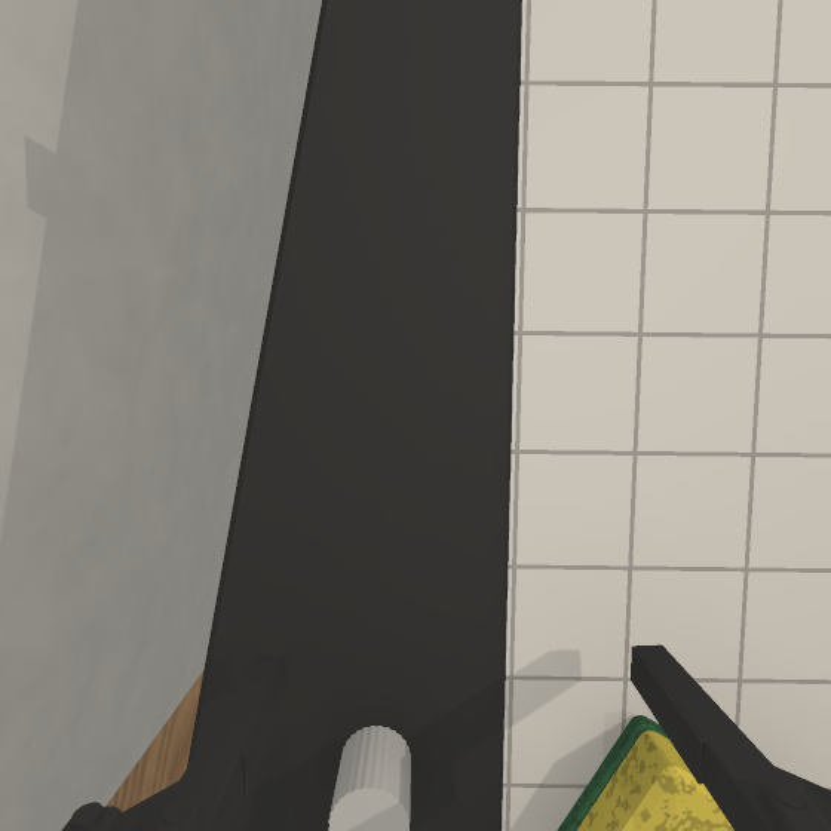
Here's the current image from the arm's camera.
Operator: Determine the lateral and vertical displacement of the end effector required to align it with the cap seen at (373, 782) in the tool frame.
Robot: Go 2.2 cm to the left and 2.8 cm down.
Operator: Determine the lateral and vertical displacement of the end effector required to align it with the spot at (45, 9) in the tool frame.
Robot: Go 22.6 cm to the left and 27.8 cm up.
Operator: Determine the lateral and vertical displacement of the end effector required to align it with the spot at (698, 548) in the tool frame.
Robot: Go 7.0 cm to the right and 2.6 cm up.
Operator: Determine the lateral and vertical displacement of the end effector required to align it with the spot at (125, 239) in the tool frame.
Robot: Go 24.6 cm to the left and 17.0 cm up.
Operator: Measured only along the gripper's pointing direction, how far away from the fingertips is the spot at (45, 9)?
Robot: It's 21.4 cm.
